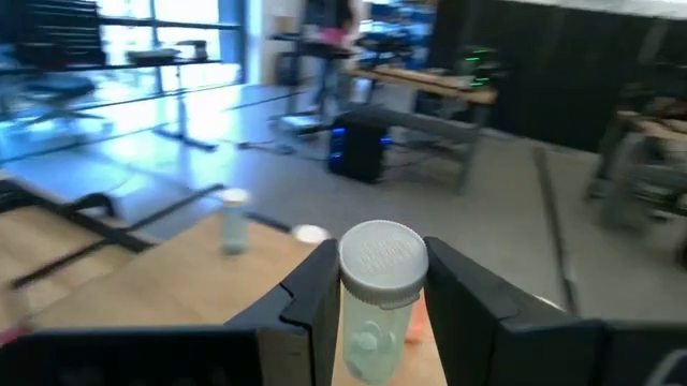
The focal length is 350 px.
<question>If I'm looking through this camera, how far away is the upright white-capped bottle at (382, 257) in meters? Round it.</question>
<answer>0.1 meters.</answer>
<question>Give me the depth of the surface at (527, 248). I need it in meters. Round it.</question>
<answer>2.3 meters.</answer>
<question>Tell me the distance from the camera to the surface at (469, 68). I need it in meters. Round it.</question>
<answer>2.9 meters.</answer>
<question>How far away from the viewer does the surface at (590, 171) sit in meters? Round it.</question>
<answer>4.0 meters.</answer>
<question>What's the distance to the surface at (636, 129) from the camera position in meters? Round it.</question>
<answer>2.7 meters.</answer>
